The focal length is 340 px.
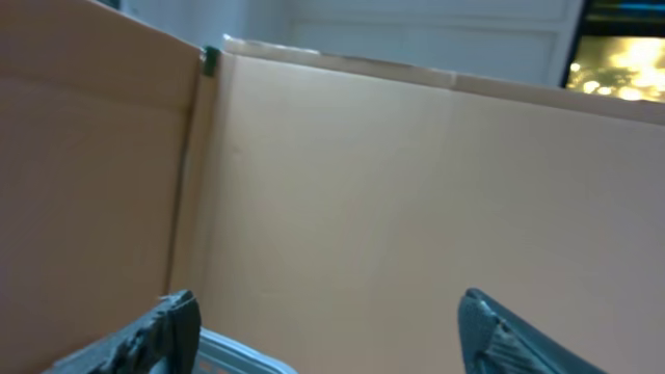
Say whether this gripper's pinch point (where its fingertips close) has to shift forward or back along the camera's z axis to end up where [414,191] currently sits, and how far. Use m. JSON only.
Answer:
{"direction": "forward", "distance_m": 0.568}

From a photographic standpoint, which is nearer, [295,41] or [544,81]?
[544,81]

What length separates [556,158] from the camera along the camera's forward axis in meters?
0.582

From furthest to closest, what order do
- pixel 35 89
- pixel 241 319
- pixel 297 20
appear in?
pixel 297 20, pixel 241 319, pixel 35 89

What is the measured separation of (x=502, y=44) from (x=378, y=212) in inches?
71.28

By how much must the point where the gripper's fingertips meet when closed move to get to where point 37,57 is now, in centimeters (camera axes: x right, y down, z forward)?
(-40.5, -21.2, 36.3)

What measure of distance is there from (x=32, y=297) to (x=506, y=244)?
0.788 m

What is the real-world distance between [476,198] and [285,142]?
41.0 cm

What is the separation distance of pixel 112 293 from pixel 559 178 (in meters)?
0.843

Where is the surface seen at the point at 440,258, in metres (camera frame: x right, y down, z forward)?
(0.208, 0.137, 0.655)

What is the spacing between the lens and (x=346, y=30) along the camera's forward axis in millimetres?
2302

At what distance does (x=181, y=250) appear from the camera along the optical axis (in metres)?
0.768

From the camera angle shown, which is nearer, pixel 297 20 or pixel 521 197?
pixel 521 197

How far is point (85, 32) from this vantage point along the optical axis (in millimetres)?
502

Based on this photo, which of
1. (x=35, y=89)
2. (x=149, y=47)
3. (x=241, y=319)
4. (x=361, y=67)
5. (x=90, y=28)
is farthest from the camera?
(x=241, y=319)

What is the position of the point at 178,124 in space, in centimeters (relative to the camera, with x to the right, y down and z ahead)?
(-31.7, -13.0, 68.7)

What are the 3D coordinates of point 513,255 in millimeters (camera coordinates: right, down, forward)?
(330, 123, 612)

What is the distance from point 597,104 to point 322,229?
0.548m

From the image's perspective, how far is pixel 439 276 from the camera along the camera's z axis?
65.8cm

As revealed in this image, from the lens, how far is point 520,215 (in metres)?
0.605

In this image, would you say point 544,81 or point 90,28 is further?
point 544,81

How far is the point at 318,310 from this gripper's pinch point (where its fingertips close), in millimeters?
695

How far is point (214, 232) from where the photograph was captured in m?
0.822

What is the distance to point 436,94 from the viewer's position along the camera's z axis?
0.641 metres

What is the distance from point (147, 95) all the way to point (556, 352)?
0.700 m

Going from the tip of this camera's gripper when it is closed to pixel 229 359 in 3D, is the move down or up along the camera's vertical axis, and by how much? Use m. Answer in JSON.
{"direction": "down", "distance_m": 0.228}

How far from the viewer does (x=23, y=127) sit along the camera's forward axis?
1.508 feet
